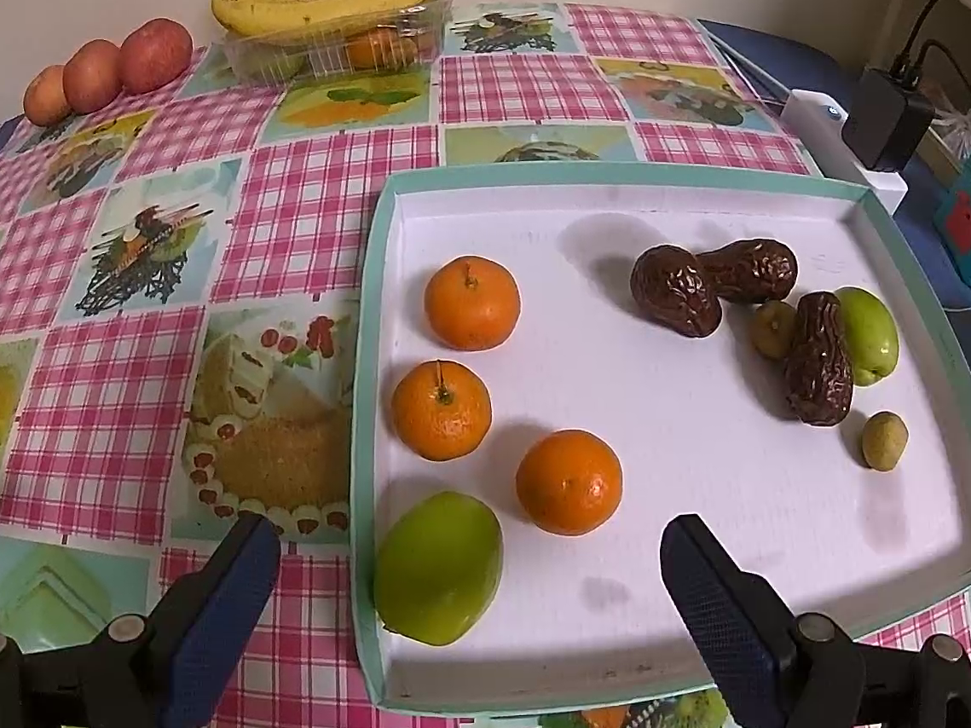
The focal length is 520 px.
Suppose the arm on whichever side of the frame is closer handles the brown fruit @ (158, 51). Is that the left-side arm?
Yes
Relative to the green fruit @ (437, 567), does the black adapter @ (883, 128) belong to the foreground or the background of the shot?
The background
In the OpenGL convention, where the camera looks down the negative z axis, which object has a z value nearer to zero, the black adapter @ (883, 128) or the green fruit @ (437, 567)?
The green fruit
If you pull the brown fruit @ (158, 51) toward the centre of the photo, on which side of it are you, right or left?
Right
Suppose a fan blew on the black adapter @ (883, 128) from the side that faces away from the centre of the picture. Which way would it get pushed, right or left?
Left
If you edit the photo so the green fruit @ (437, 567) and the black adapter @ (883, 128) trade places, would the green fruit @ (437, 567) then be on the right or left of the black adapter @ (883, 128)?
Right
